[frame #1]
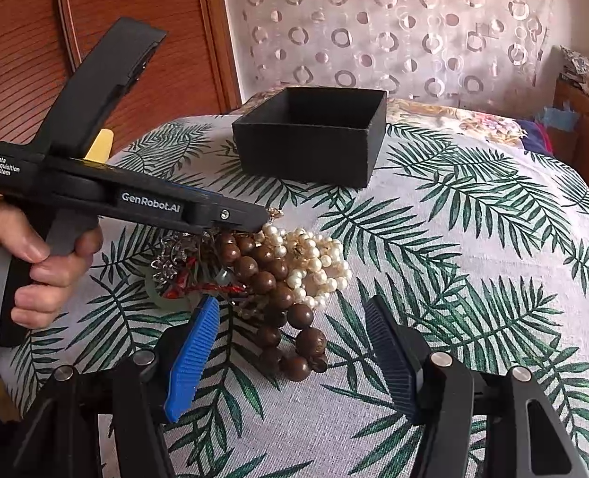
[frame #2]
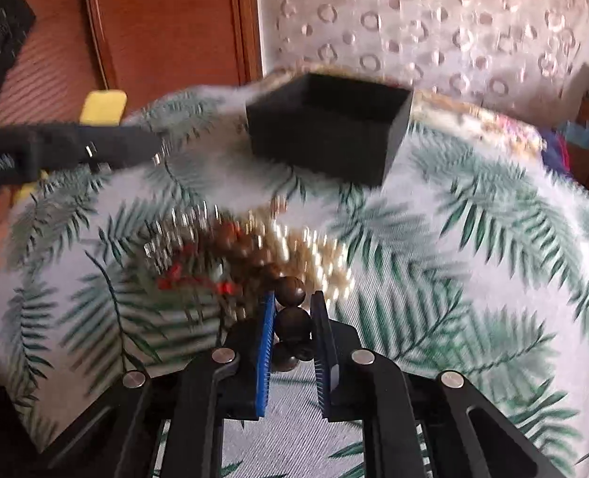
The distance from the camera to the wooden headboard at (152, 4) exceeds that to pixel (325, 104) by 35.8 centimetres.
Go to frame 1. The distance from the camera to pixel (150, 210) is 11.3 centimetres.
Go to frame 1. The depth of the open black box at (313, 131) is 22.5 centimetres.
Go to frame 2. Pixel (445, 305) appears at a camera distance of 15.8 centimetres.
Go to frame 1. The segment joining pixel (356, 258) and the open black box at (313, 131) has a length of 10.8 centimetres.
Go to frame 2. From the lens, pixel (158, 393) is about 6.9 centimetres away.
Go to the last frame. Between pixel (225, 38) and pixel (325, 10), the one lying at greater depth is pixel (325, 10).
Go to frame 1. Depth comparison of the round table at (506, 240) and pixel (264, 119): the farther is pixel (264, 119).
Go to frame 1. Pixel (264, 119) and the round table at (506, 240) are 26.3 centimetres apart.
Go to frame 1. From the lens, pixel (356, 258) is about 19.2 centimetres away.
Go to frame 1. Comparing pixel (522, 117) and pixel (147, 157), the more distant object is pixel (522, 117).
